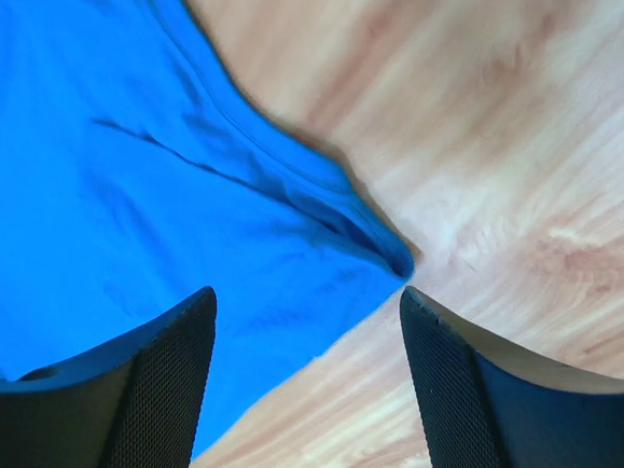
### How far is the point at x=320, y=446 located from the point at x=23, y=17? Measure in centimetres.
They're about 37.2cm apart.

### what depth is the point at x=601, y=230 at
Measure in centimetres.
18.0cm.

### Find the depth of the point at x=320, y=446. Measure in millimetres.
The camera is 318mm from the point at x=320, y=446.

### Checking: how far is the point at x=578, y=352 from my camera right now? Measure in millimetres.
The camera is 205mm from the point at x=578, y=352.

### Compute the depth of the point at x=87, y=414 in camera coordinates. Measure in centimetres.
Depth: 6.4cm.

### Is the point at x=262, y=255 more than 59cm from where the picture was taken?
No.

